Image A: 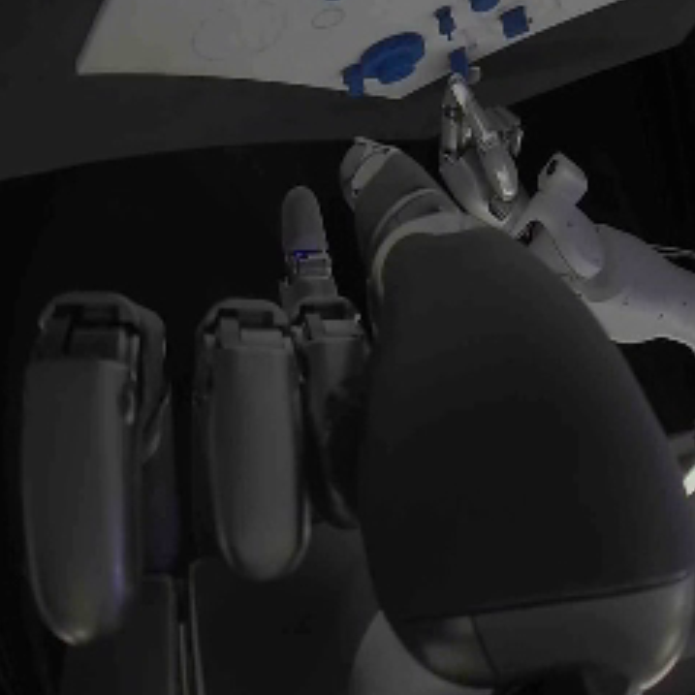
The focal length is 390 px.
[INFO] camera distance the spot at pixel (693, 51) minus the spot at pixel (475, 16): 53.5 centimetres
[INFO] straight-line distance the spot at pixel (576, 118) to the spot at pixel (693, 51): 53.7 centimetres
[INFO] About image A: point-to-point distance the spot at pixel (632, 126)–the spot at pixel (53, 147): 143.7 centimetres
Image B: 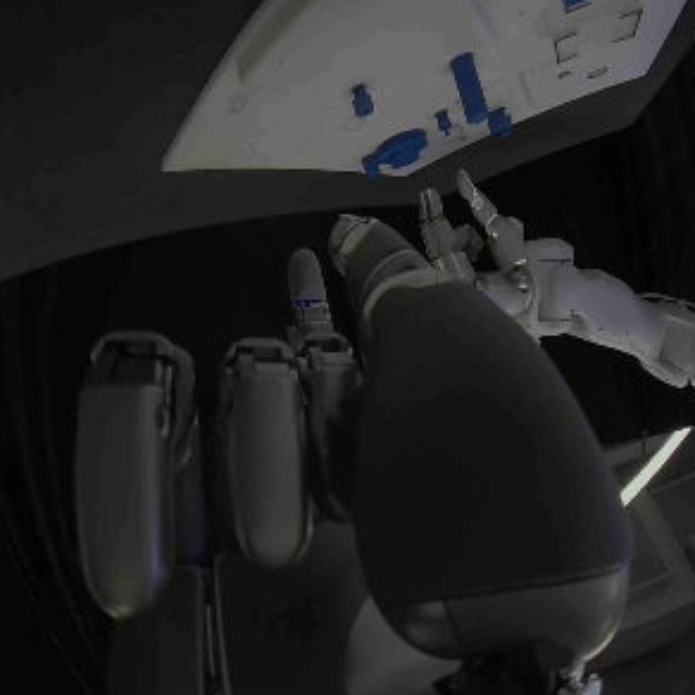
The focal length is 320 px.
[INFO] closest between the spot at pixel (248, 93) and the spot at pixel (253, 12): The spot at pixel (253, 12)
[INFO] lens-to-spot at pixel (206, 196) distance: 30.2 centimetres
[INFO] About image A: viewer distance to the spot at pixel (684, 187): 99.2 centimetres
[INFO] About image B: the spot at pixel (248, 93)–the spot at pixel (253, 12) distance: 5.1 centimetres
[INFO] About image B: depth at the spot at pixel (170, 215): 30.8 centimetres
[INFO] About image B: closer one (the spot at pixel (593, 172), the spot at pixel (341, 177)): The spot at pixel (341, 177)
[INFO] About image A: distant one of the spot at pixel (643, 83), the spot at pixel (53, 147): The spot at pixel (643, 83)
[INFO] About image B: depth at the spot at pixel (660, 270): 93.3 centimetres
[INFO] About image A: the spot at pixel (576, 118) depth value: 95.6 centimetres
